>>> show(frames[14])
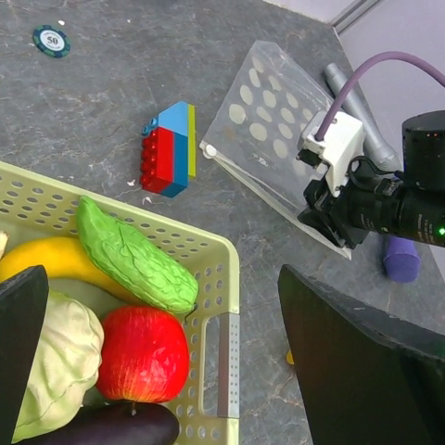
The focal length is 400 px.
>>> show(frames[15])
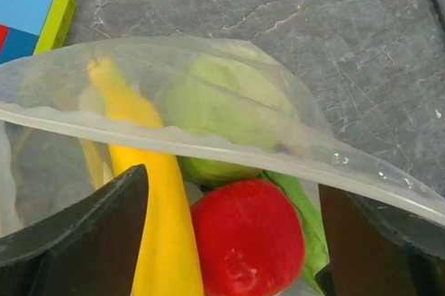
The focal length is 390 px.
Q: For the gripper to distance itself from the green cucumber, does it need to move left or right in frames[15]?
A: left
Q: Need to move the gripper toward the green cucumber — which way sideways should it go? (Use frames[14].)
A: left
